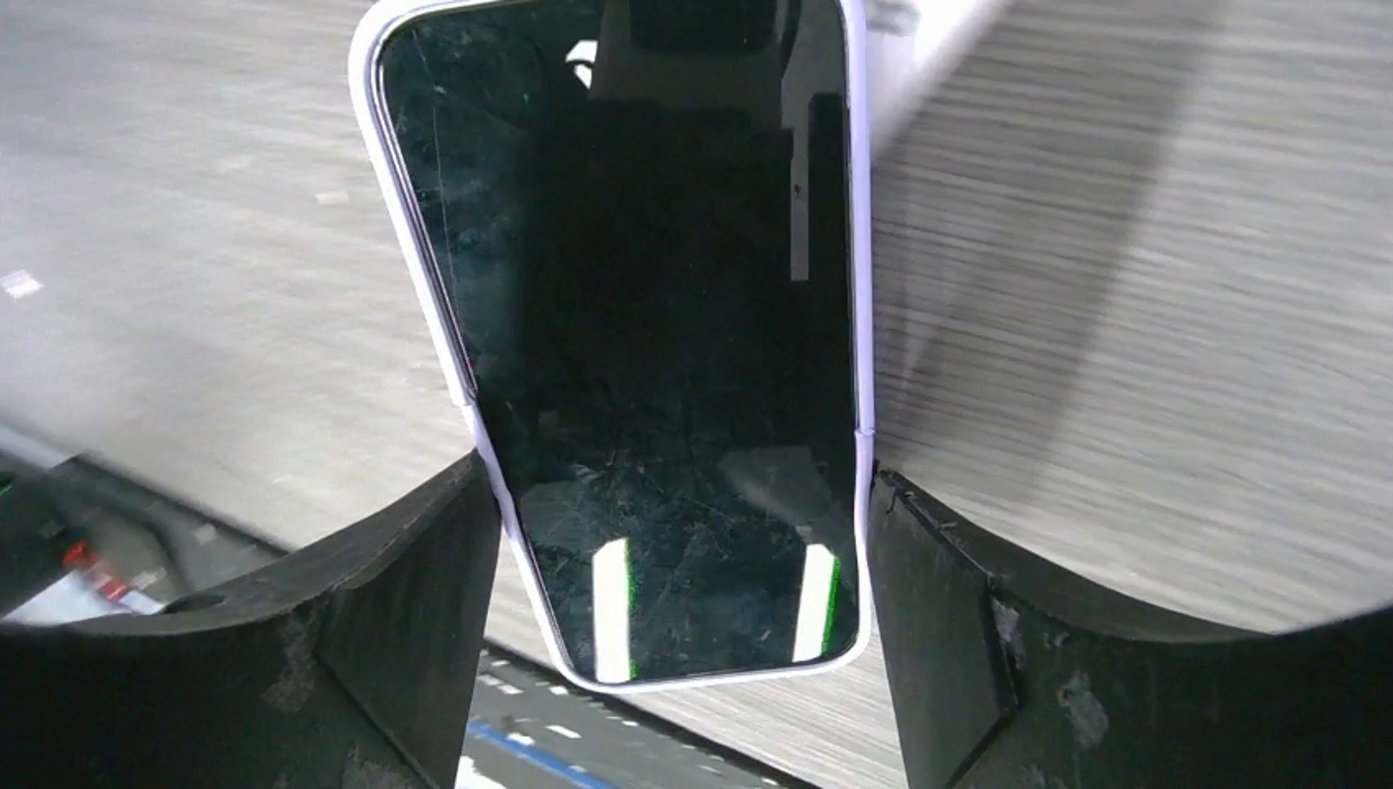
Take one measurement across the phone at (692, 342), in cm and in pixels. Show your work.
Physical size ~ 7.6 cm
Endpoints: (437, 348), (870, 338)
Size in the image = sqrt((870 - 437)**2 + (348 - 338)**2) = 433 px
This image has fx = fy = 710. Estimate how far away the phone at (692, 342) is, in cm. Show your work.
Depth = focal length * physical size / size in the image = 710 * 7.6 / 433 = 12.5 cm
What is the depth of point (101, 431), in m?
0.32
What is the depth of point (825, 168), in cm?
11.0
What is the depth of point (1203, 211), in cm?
10.8
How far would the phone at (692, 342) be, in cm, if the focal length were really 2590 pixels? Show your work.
Depth = focal length * physical size / size in the image = 2590 * 7.6 / 433 = 45.5 cm
